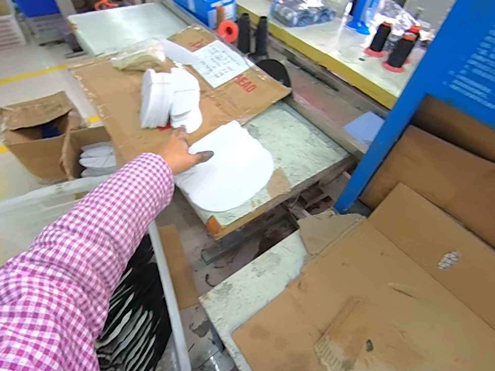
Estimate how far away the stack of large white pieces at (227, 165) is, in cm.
60.1
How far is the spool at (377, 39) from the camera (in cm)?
82.9
